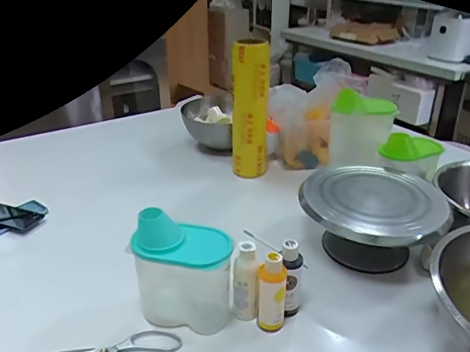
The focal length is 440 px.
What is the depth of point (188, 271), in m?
0.70
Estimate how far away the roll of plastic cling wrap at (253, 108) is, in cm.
120.3
